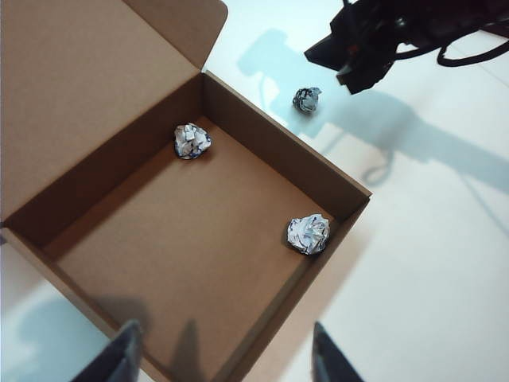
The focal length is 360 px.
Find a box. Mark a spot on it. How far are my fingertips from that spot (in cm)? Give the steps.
Where the fingertips would meet: at (225, 336), depth ~ 9.5 cm
Box: at (151, 236), depth ~ 31.5 cm
Forward = object depth - fingertip depth = 31.5 - 9.5 = 22.0 cm
Right of the fingertips ~ -8.6 cm
Down from the fingertips ~ 0.1 cm
Distance = sqrt(forward**2 + right**2 + down**2) = sqrt(22.0**2 + (-8.6)**2 + 0.1**2) = 23.6 cm
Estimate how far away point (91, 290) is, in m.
0.29
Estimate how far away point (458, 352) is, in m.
0.32
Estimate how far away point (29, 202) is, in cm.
25.3
